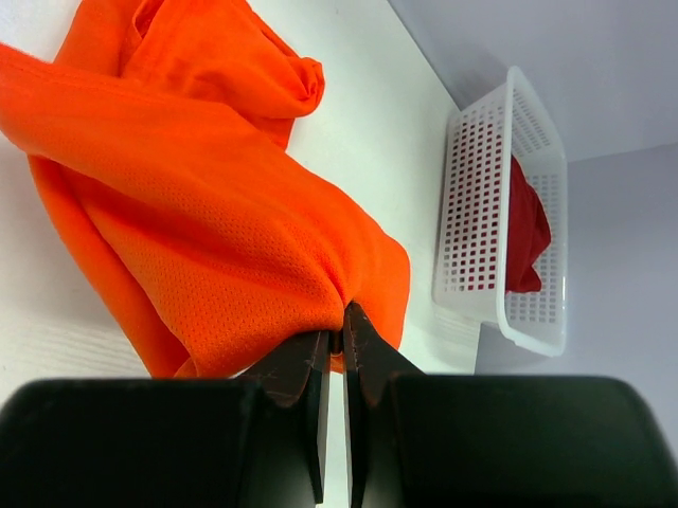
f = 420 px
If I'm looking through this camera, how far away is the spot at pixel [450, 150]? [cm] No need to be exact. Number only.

58

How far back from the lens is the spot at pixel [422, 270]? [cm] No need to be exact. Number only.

52

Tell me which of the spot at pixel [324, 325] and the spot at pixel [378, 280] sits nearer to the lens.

spot at pixel [324, 325]

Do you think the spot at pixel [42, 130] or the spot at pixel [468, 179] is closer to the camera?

spot at pixel [42, 130]

